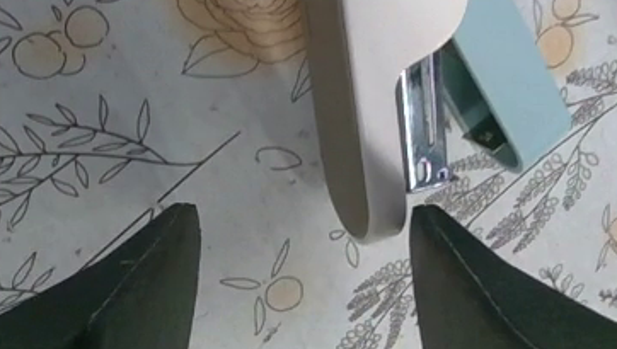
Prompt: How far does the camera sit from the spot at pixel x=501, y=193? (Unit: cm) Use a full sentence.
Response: Measured from the camera, the spot at pixel x=501, y=193 is 18.8 cm away.

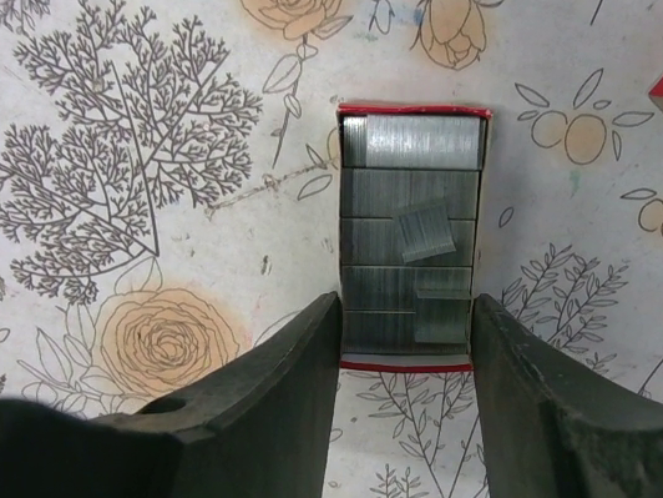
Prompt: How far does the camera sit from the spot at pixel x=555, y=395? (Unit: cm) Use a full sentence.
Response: Measured from the camera, the spot at pixel x=555, y=395 is 7.4 cm away.

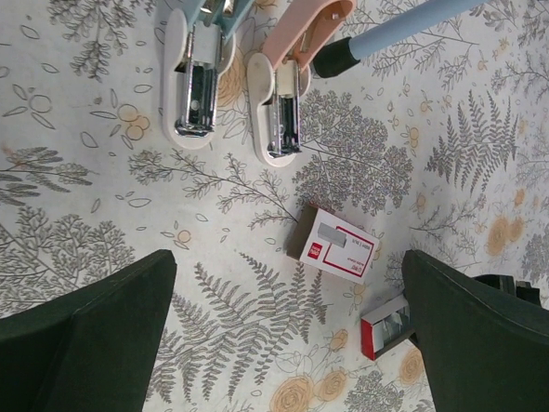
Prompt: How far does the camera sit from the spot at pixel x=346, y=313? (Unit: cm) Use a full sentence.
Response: Measured from the camera, the spot at pixel x=346, y=313 is 31.5 cm away.

